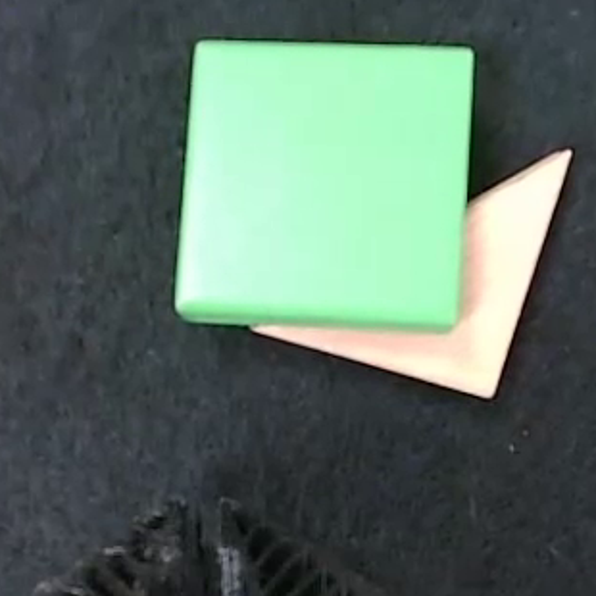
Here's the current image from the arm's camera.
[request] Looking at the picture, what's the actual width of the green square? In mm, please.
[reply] About 35 millimetres
